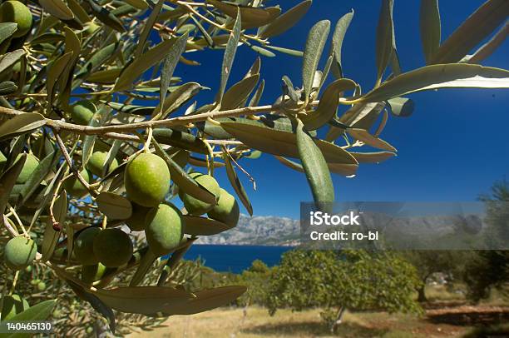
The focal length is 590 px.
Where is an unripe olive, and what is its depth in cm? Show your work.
Position in the image: (164, 229)
Edge pixels: (159, 255), (168, 204)
Size in pixels = √((168 - 159)² + (255 - 204)²) = 52 px
True size ≈ 2.2 cm
Depth = focal length · true size / size in pixels = 590 · 2.2 / 52 = 25.0 cm
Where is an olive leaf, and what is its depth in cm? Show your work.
Position in the image: (281, 141)
Edge pixels: (221, 126), (356, 161)
Size in pixels = √((356 - 221)² + (161 - 126)²) = 139 px
True size ≈ 6.0 cm
Depth = focal length · true size / size in pixels = 590 · 6.0 / 139 = 25.5 cm
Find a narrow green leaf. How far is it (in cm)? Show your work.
Position in the image: (142, 298)
Edge pixels: (94, 294), (195, 297)
Size in pixels = √((195 - 94)² + (297 - 294)²) = 101 px
True size ≈ 4.3 cm
Depth = focal length · true size / size in pixels = 590 · 4.3 / 101 = 25.1 cm
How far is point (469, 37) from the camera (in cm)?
24.6
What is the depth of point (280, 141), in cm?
25.1
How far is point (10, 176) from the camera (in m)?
0.254
